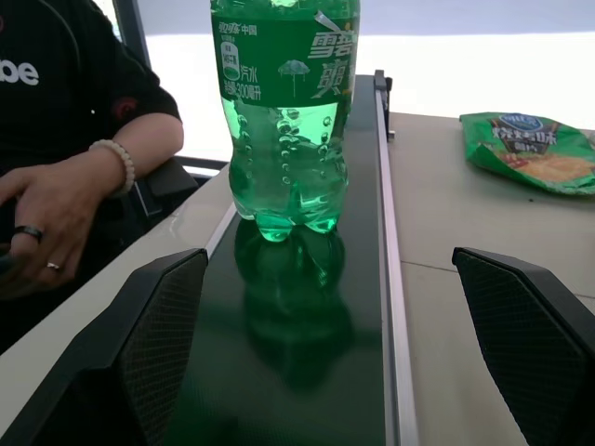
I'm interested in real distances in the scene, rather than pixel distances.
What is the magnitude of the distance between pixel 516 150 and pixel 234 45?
1.246 feet

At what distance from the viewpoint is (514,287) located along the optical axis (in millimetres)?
75

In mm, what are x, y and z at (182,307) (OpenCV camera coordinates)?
(-25, 19, 83)

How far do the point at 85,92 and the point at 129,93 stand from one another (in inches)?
2.94

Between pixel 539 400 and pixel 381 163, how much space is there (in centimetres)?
21.2

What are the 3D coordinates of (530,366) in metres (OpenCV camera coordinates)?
(0.045, 0.027, 0.070)

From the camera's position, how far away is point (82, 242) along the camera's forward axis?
42.4 centimetres

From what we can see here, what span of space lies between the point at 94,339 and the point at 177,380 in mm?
23

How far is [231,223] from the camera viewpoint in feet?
0.688

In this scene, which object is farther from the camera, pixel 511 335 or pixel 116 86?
pixel 116 86

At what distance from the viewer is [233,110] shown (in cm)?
16.8

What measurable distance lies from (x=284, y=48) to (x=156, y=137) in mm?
490

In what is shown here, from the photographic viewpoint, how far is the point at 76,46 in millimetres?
578

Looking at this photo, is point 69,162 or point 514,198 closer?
point 514,198

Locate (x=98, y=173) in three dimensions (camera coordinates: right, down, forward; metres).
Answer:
(-0.245, -0.063, 0.454)

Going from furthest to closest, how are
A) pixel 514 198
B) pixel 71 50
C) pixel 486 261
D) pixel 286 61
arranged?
pixel 71 50
pixel 514 198
pixel 286 61
pixel 486 261

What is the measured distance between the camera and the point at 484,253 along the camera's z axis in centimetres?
9.1

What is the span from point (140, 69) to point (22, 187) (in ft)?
1.127

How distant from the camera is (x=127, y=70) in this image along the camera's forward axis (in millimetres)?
618

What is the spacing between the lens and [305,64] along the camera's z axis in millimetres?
145

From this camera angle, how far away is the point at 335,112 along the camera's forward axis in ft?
0.545

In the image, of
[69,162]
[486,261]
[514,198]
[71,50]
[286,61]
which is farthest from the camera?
[71,50]

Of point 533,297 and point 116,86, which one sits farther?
point 116,86
